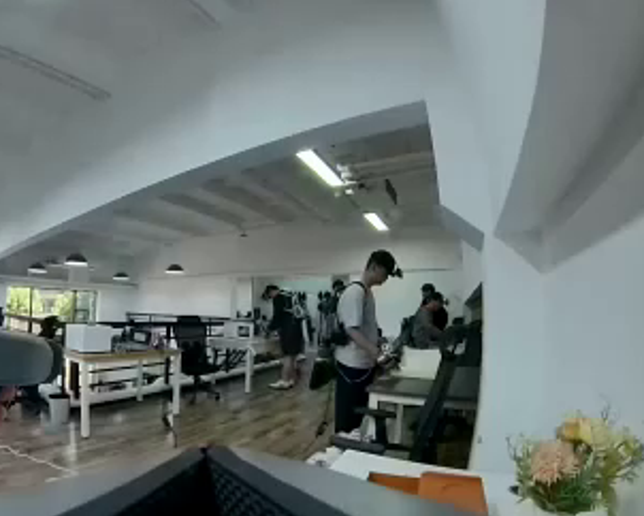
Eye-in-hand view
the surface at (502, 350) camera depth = 1.13 m.
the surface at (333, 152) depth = 3.93 m.
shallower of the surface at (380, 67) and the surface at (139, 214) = The surface at (380, 67).
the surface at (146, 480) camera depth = 0.07 m.
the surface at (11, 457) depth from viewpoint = 1.35 m.
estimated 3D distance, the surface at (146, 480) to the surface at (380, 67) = 1.87 m.
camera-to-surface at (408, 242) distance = 5.55 m.
